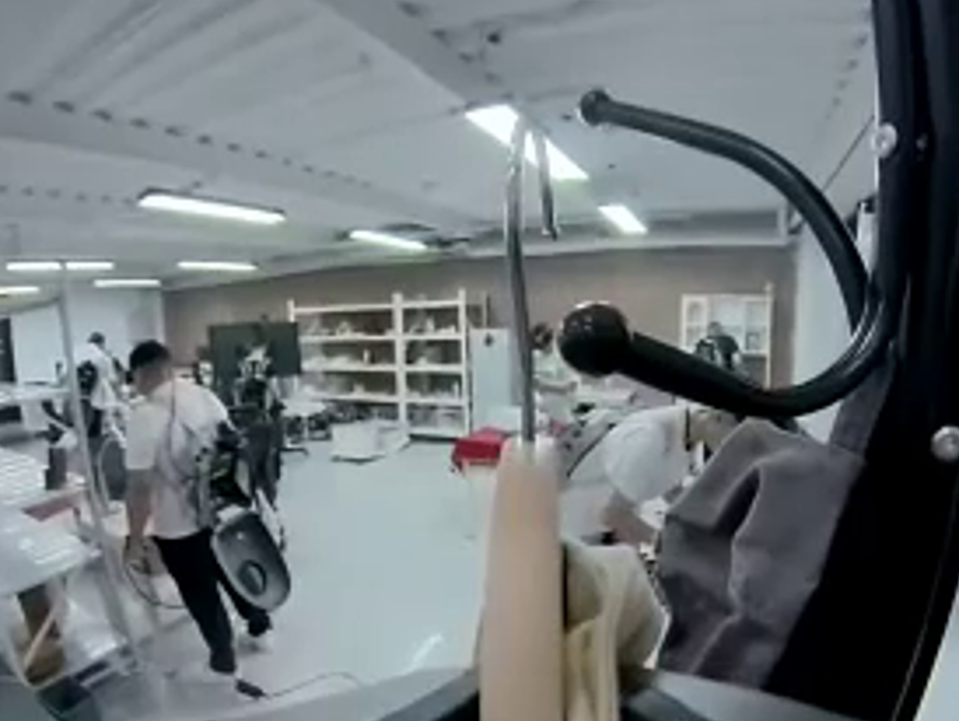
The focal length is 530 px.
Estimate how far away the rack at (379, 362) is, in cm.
540.0
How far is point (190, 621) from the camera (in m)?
2.499
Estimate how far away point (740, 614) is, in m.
0.211
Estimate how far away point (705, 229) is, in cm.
451.8
